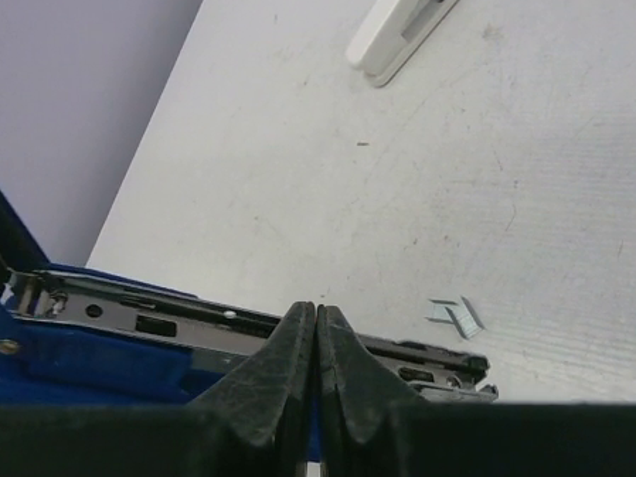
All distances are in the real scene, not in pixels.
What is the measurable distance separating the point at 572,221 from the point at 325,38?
0.334m

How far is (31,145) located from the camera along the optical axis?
2.301 ft

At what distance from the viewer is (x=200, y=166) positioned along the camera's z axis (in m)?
0.619

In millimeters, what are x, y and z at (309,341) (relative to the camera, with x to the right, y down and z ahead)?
(-2, 22, 121)

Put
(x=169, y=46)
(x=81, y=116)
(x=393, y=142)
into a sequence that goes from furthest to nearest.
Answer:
(x=169, y=46), (x=81, y=116), (x=393, y=142)

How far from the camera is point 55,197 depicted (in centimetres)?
72.6

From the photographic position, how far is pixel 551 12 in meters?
0.390

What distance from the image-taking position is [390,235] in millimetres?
406

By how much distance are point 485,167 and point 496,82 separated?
6.8cm

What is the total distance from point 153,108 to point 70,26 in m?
0.148

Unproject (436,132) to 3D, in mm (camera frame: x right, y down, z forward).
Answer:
(89, -79, 416)

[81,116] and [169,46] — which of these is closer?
[81,116]

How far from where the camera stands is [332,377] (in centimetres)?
9.4

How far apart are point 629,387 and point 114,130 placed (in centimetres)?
69.9

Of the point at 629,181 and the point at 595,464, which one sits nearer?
the point at 595,464

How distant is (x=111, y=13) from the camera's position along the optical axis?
2.481 ft

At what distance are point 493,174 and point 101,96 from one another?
22.91 inches

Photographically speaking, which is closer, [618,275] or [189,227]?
[618,275]

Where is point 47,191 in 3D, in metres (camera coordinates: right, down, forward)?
(-0.347, -0.060, 0.717)

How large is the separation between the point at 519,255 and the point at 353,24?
0.308 metres

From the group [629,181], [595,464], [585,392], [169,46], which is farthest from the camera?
[169,46]

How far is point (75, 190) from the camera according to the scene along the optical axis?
742 mm

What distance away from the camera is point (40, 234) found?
0.716m
